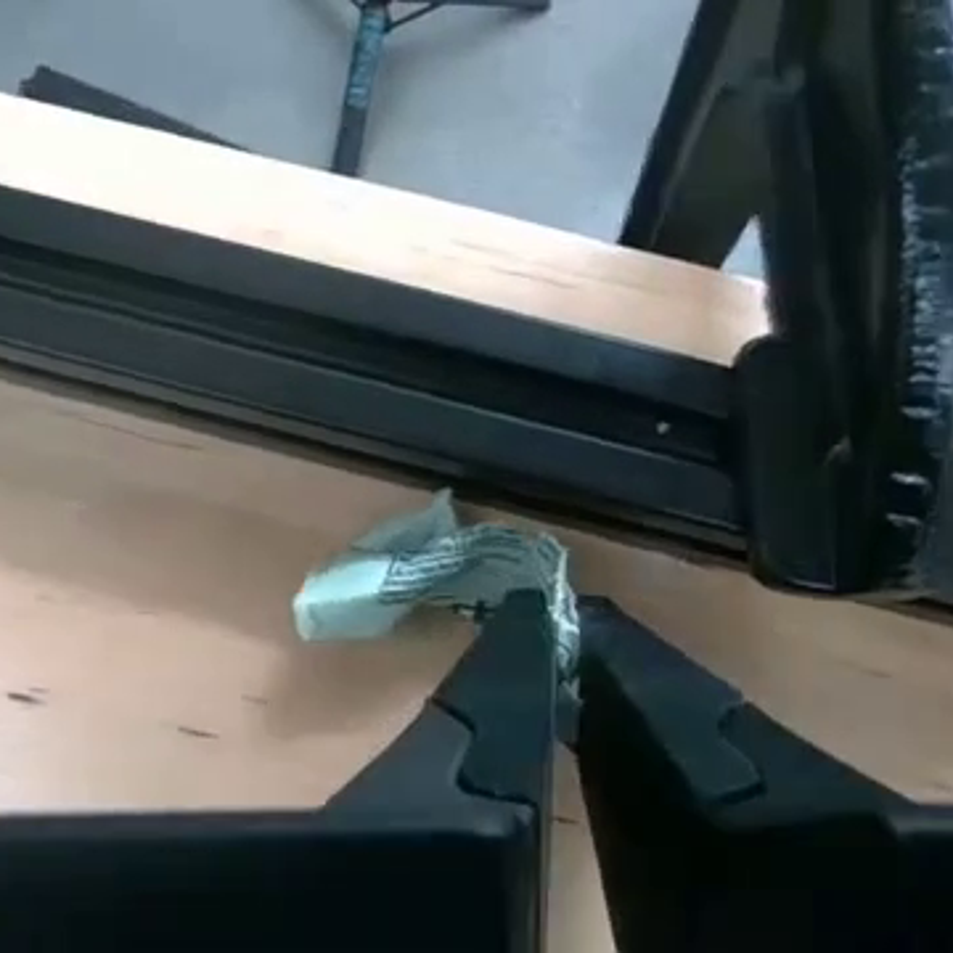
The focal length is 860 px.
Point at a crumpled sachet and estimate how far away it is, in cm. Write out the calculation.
Location: (416, 575)
Edges: (329, 563), (567, 578)
Apparent span = √((567 − 329)² + (578 − 563)²) = 238 px
Physical span ≈ 2.9 cm
Depth = focal length × physical span / apparent span = 860 × 2.9 / 238 = 10.5 cm
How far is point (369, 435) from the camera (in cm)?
10.8
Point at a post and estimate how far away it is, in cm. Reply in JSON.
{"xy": [851, 292], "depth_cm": 7.9}
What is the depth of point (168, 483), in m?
0.116
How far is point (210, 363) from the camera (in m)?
0.108
